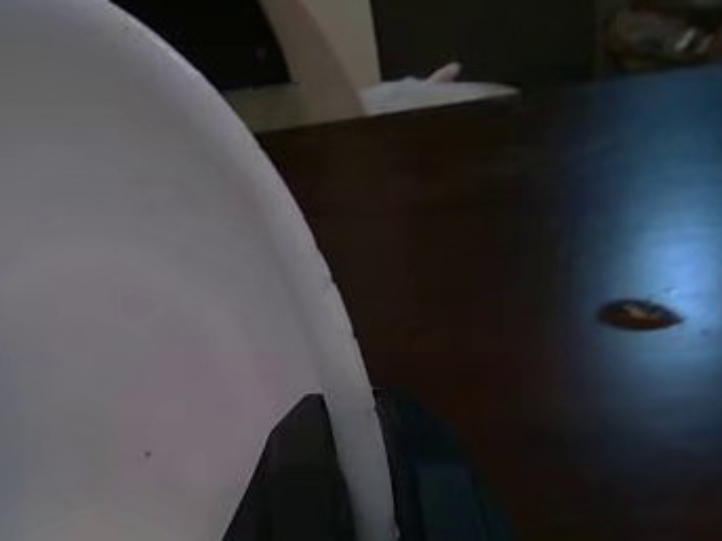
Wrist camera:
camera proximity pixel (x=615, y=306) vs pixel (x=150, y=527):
pixel (x=150, y=527)
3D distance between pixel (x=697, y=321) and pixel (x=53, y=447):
28.9cm
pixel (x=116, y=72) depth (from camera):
9.9cm
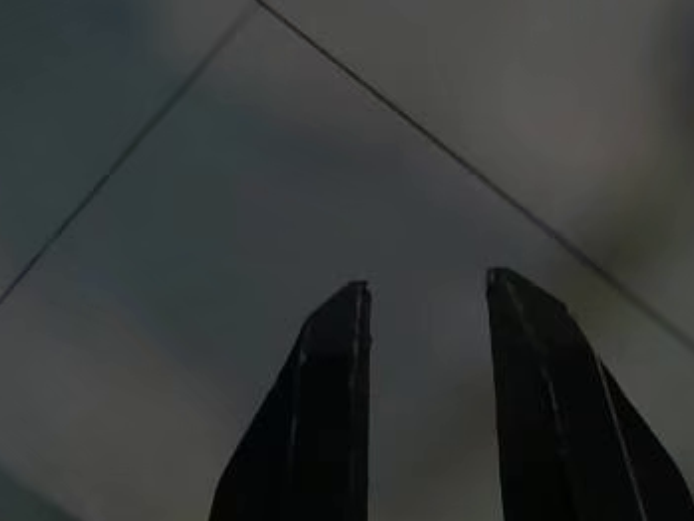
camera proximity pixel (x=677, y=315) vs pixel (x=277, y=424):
pixel (x=277, y=424)
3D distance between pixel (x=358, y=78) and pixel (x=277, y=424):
66.0cm
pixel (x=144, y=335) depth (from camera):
75.2cm
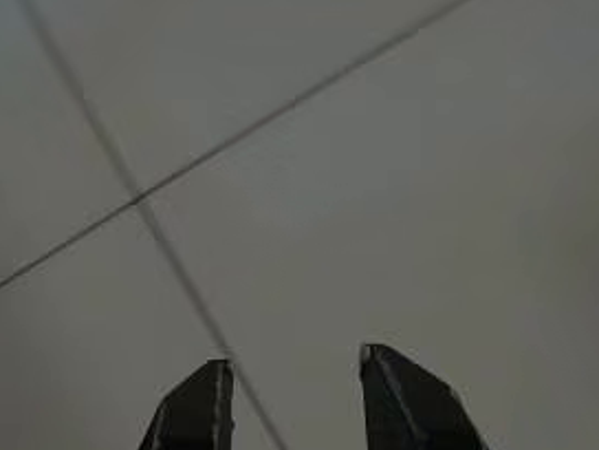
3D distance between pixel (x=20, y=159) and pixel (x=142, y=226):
14.3cm
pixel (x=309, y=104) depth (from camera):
81.8cm
